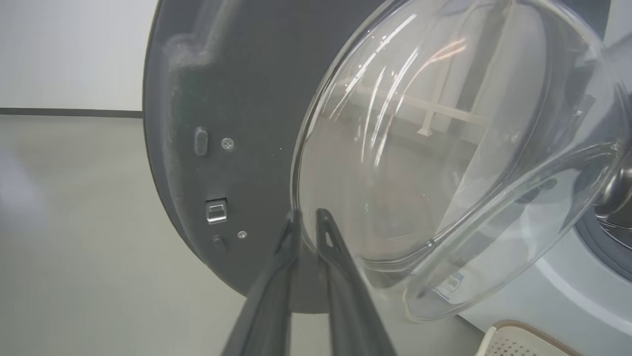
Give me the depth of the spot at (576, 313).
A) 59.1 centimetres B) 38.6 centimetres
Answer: B
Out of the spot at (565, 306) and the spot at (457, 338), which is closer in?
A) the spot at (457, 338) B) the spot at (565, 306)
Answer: B
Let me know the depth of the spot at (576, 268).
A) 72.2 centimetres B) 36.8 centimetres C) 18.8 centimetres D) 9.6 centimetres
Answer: B
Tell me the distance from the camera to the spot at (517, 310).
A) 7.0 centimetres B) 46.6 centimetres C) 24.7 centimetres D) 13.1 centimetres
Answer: B
